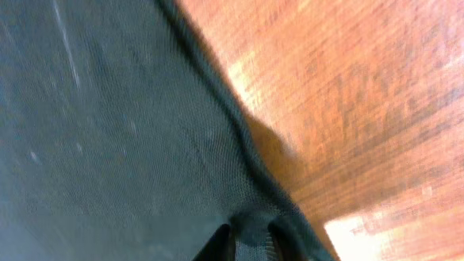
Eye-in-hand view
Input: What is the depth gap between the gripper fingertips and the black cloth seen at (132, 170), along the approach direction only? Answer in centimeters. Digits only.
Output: 1.3
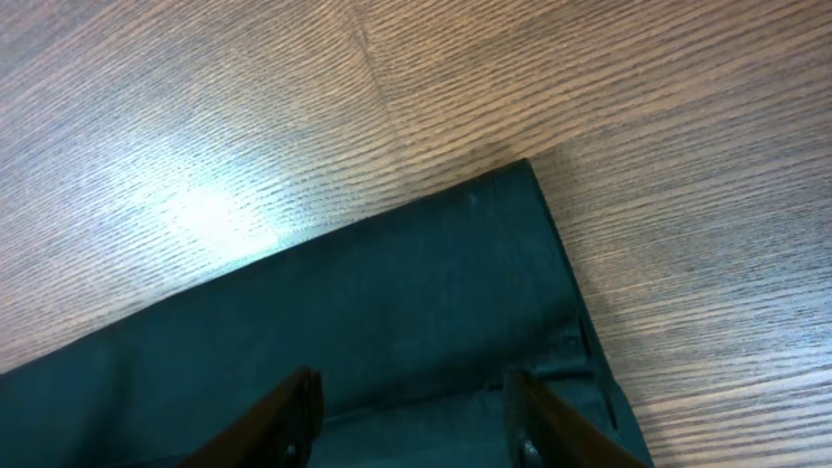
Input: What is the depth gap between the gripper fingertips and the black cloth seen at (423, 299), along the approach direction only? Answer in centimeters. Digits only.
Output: 9.1
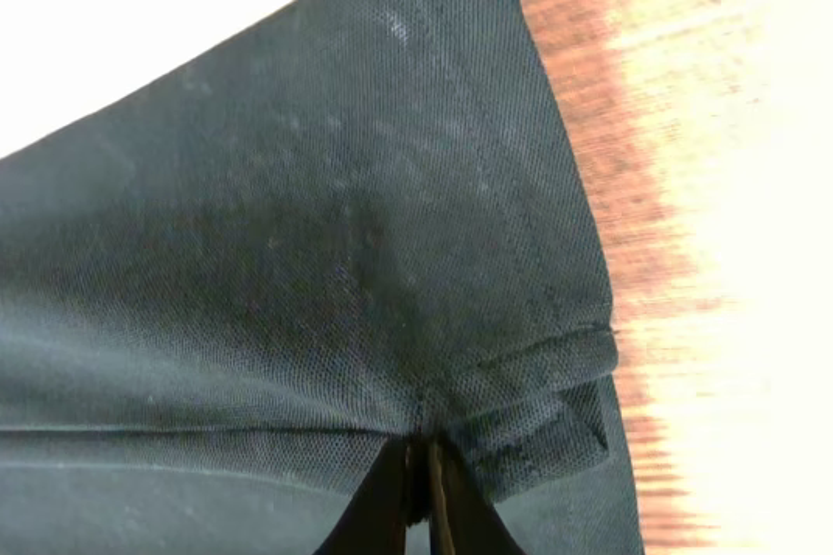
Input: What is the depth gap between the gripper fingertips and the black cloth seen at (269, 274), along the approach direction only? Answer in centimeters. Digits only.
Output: 6.5
